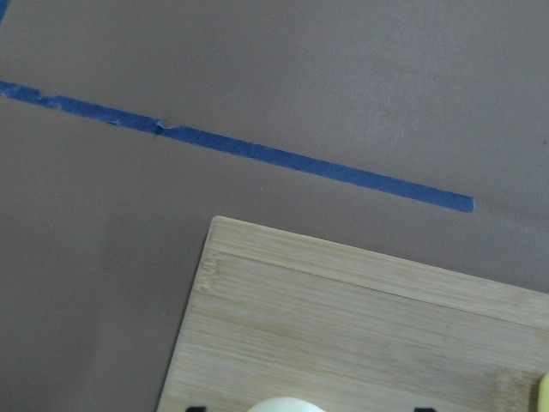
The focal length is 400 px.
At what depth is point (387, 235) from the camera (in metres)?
0.24

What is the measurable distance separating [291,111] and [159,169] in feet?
0.29

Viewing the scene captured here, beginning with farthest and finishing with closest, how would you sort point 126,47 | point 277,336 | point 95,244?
point 126,47, point 95,244, point 277,336

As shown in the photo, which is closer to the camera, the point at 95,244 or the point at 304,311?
the point at 304,311

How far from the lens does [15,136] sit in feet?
0.80

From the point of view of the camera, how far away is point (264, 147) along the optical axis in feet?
0.81

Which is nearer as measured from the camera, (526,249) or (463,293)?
(463,293)

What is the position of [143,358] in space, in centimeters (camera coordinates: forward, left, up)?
(21.9, 7.3, -8.5)

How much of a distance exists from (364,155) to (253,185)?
0.07 meters

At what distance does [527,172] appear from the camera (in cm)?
24.7

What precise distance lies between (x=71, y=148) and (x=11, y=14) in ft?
0.34

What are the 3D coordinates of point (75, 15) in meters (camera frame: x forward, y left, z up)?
(0.261, 0.132, 0.125)

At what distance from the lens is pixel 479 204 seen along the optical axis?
241mm

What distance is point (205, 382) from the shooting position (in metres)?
0.20

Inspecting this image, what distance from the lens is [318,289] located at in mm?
213

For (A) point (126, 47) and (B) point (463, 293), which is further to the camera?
(A) point (126, 47)

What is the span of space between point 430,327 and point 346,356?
0.05 metres

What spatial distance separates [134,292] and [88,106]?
12.0 centimetres

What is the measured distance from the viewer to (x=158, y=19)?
0.860 feet

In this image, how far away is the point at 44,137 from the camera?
244mm

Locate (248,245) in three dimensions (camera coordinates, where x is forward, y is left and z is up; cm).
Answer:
(21.7, 1.5, -2.2)

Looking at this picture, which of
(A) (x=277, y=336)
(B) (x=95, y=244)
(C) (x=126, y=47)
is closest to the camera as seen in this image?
(A) (x=277, y=336)

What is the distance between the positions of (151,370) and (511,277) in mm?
213
